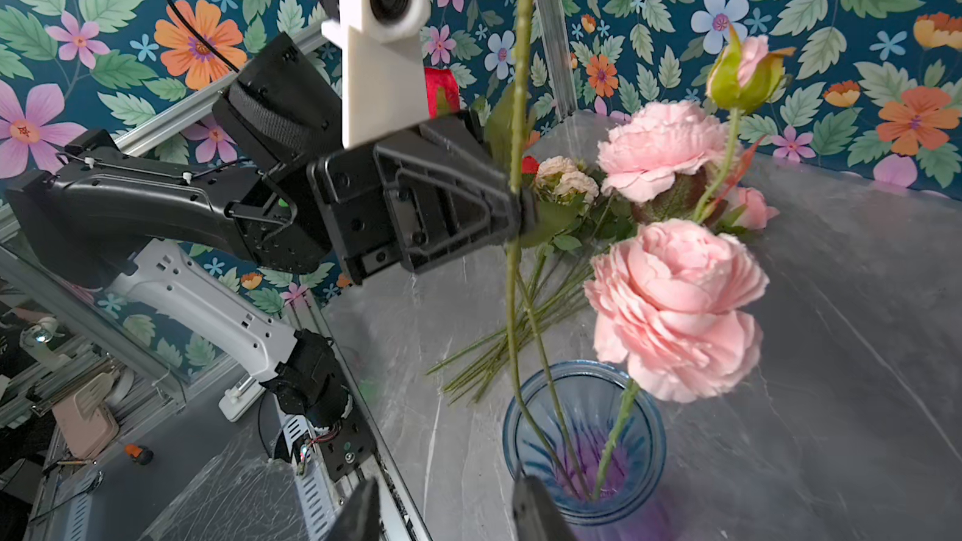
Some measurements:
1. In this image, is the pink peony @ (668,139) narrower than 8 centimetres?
yes
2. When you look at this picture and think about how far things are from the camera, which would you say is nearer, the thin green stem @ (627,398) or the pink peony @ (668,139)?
the pink peony
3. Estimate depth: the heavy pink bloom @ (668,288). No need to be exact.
about 17 centimetres
